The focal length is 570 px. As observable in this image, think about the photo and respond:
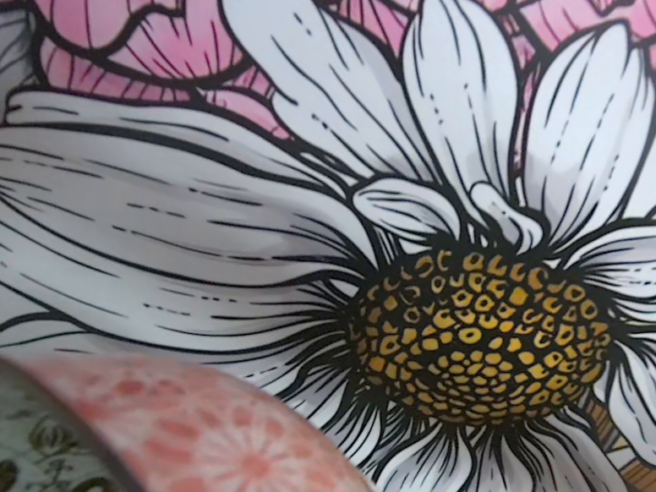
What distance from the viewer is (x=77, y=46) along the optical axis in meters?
0.173

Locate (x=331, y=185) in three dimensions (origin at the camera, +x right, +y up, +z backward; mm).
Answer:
(2, 16, -186)

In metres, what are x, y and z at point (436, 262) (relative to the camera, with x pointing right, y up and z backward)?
(0.039, -0.006, -0.196)

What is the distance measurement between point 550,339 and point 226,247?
124mm

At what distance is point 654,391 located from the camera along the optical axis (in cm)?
21.9

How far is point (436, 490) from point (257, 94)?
0.574ft

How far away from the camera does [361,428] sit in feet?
0.753

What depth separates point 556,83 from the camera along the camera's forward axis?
170 mm

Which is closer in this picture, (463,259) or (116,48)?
(116,48)

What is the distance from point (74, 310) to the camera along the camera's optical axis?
20.8cm

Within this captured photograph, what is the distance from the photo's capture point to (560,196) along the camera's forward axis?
0.185m

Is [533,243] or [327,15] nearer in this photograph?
[327,15]

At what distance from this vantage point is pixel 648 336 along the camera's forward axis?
0.207 m

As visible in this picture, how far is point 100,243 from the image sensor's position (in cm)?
19.7

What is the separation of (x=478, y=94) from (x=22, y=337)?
0.172 meters

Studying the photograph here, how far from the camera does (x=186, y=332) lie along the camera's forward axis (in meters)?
0.211

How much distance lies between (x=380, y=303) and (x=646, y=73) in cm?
10.9

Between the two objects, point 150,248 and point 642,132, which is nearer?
point 642,132

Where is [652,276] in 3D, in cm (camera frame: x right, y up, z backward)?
(12.1, -1.1, -19.6)

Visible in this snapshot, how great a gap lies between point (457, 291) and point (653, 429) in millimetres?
119
